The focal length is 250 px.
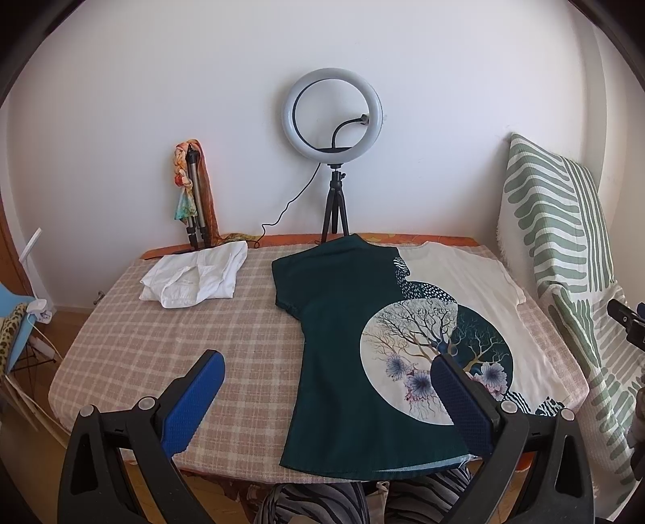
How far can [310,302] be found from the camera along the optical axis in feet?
1.545

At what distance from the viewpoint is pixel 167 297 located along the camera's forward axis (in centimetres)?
45.9

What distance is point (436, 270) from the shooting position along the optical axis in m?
0.569

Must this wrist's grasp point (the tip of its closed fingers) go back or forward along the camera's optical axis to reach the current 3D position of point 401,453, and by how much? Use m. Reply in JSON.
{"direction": "forward", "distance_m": 0.113}

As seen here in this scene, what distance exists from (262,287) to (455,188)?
638 millimetres

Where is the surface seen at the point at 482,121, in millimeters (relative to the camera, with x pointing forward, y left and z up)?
(524, -480, 480)

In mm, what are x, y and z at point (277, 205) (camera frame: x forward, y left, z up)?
(690, 136, 214)

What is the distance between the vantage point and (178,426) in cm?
6.2

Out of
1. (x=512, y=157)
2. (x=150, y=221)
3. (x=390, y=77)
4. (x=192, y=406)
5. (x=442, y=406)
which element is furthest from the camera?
(x=150, y=221)

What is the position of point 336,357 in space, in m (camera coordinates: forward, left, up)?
(0.370, -0.019, -0.121)

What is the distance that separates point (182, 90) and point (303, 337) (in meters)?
0.717

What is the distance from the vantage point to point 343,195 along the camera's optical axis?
24.29 inches

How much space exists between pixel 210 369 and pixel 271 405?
25.9 cm

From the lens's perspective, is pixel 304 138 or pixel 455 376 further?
pixel 304 138

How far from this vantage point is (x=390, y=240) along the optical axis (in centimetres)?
71.9

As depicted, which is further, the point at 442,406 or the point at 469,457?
the point at 442,406

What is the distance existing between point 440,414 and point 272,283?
0.420 m

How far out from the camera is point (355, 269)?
0.567 metres

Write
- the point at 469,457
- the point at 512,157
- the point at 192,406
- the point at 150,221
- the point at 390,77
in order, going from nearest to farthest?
1. the point at 192,406
2. the point at 469,457
3. the point at 390,77
4. the point at 512,157
5. the point at 150,221

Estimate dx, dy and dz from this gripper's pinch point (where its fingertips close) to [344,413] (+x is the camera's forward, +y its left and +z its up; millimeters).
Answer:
(165, -27, -143)

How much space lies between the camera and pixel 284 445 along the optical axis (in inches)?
10.30

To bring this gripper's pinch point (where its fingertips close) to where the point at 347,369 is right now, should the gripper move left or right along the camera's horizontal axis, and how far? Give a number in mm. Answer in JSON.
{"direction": "right", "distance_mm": 34}

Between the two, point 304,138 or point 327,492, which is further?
point 304,138

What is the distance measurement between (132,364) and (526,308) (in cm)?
85.6

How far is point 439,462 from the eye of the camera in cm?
22.6

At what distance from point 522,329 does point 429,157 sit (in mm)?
521

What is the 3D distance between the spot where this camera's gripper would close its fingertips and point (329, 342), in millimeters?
273
